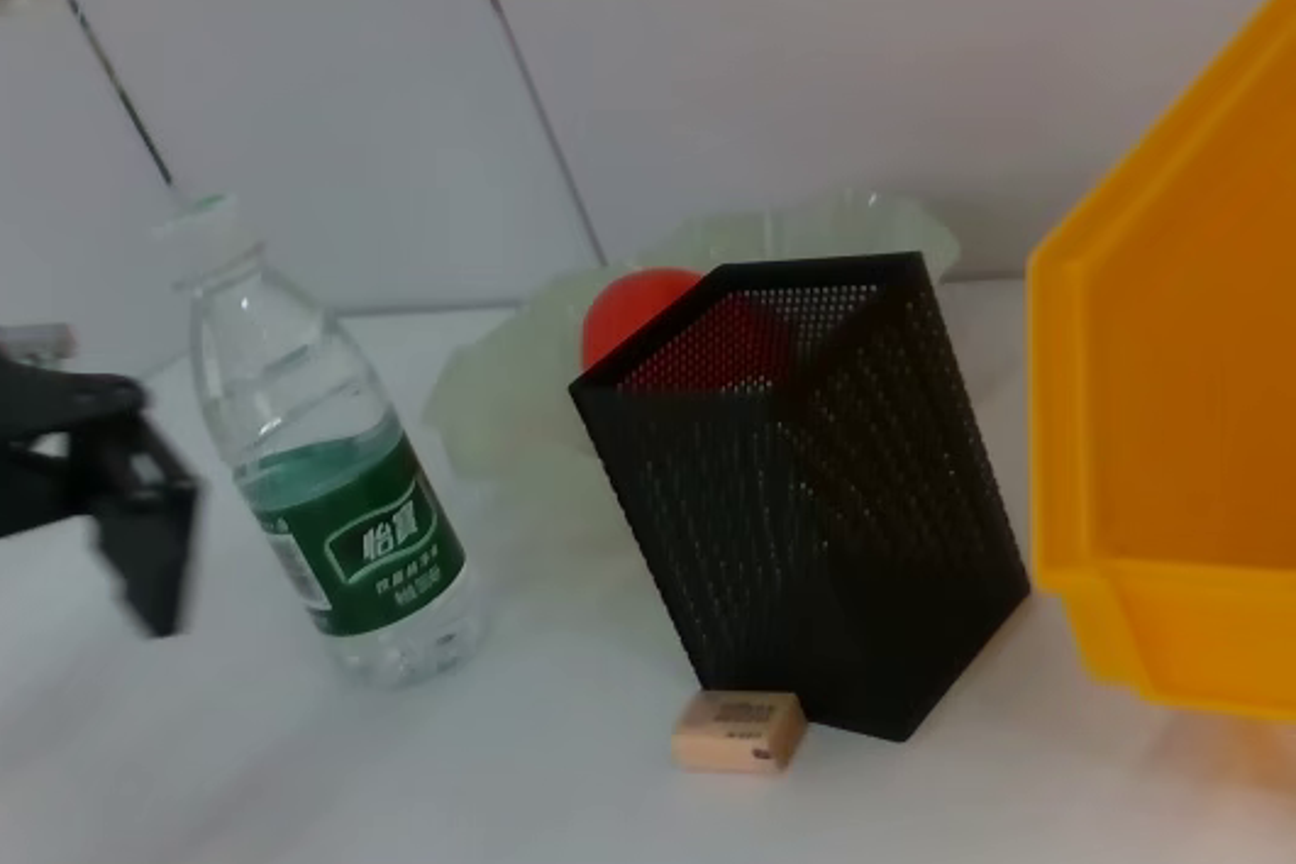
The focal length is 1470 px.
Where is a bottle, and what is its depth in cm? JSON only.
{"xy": [333, 499], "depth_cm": 48.5}
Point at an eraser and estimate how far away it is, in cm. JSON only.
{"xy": [738, 730], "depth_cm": 40.3}
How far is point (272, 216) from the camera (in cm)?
98.5
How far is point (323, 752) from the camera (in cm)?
50.5
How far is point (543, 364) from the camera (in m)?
0.65
